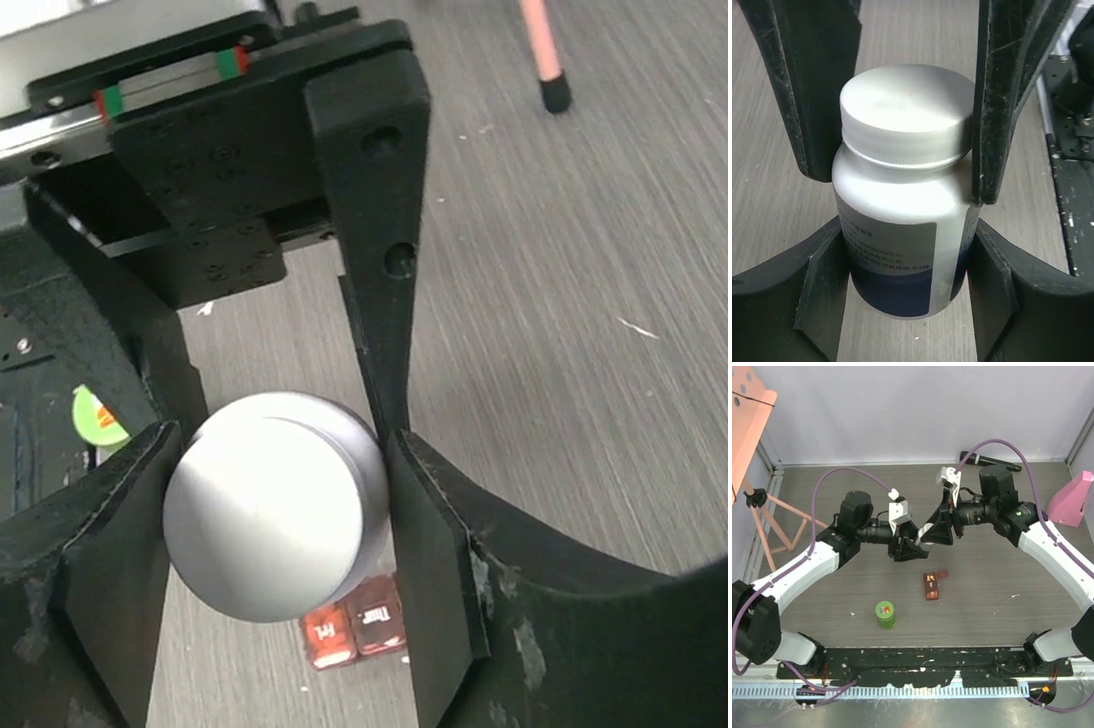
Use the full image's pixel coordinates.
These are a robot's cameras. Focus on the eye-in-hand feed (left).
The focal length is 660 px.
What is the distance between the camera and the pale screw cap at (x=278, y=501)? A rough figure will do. 12 cm
